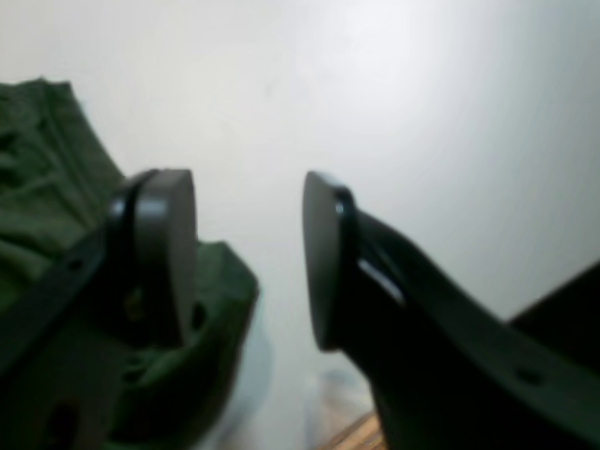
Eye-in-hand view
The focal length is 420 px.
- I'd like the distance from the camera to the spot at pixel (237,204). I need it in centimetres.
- 19.0cm
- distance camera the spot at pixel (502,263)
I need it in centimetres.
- 16.5cm
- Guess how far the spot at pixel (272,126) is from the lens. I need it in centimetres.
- 19.8cm
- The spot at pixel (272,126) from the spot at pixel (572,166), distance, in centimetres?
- 12.1cm
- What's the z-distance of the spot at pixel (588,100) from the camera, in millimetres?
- 179mm
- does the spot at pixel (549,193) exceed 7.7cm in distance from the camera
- Yes
